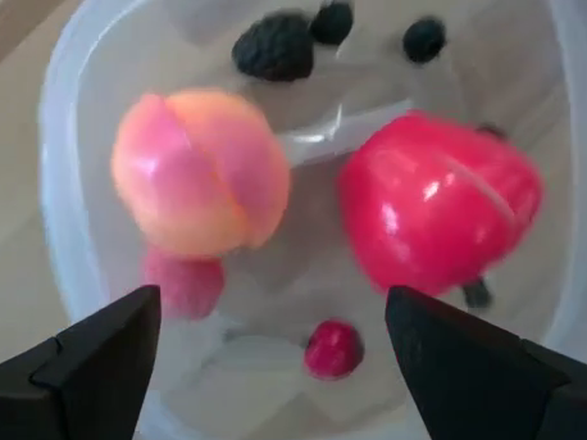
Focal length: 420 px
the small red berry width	2.2 centimeters
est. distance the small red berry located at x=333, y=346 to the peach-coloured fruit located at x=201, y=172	9.6 centimeters
